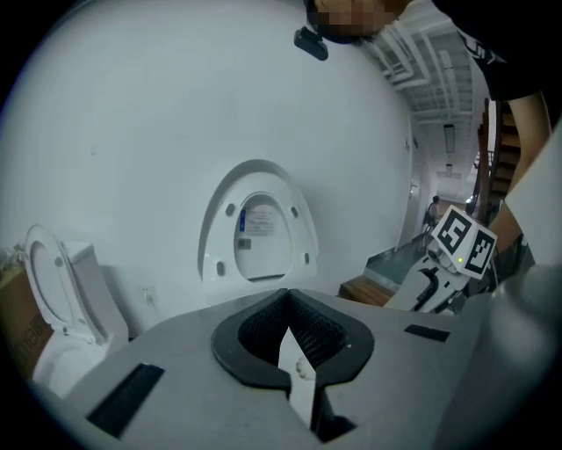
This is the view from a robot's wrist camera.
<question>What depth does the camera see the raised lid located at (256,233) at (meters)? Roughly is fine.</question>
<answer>Approximately 0.49 m.</answer>
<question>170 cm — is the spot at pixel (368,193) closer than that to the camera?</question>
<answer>Yes.</answer>
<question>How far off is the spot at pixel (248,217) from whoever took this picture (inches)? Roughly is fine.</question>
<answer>Approximately 19 in.</answer>
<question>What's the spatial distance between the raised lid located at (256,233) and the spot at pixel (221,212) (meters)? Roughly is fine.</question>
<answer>Approximately 0.15 m.</answer>
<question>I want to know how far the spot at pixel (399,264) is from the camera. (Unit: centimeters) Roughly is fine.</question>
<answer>Approximately 124 cm.</answer>
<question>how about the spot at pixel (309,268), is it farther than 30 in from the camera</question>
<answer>No.</answer>
